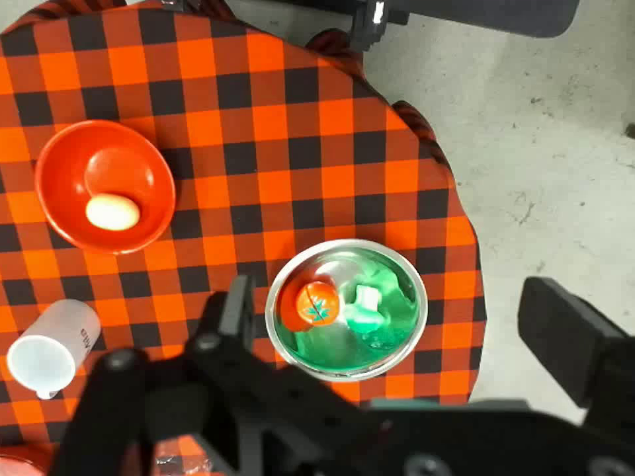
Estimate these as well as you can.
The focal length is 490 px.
The camera is separated from the egg @ (113,213) by 58 centimeters.
Of point (173,400) and point (278,86), the one in front from the camera's view is point (173,400).
Of the two, the red bowl @ (118,165) and point (511,260), the farther is point (511,260).
The distance from the camera to point (42,377) is 57 centimeters.
